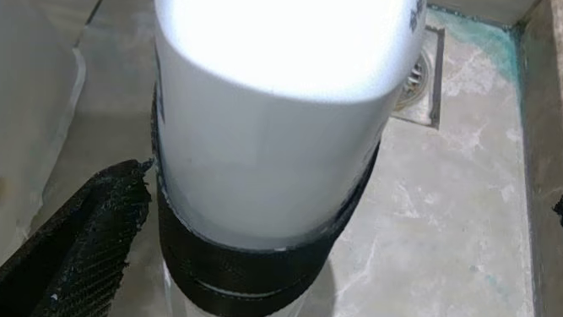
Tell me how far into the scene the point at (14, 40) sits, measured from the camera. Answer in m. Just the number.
0.29
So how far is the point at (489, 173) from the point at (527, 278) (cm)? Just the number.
8
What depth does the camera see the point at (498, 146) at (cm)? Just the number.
40
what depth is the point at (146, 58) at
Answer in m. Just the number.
0.39
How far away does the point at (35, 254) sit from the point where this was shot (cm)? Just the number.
9
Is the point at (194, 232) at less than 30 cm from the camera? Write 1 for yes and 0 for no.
1
